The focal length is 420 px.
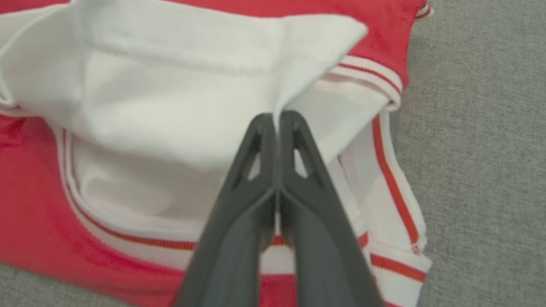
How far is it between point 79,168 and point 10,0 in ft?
0.390

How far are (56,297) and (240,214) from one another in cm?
12.1

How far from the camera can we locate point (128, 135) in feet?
0.375

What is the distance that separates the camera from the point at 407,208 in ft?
0.512

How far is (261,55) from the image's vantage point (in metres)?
0.107

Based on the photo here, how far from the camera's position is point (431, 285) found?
15.7 centimetres

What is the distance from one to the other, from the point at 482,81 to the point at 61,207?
18.9 centimetres

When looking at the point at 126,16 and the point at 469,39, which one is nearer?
the point at 126,16

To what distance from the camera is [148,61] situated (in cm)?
11.5

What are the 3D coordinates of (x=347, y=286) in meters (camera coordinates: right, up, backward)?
(0.011, -0.019, -0.064)

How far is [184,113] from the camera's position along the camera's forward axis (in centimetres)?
11.2

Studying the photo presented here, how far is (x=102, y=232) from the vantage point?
14.3 cm

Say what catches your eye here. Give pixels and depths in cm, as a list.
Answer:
- white cloth (158, 74): 11.5 cm

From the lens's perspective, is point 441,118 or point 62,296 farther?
point 441,118

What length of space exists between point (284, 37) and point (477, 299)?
115 mm

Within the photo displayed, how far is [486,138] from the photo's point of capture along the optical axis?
0.602ft

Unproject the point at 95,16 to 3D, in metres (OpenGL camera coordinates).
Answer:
(-0.050, 0.038, -0.112)

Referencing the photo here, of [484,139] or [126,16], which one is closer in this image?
[126,16]
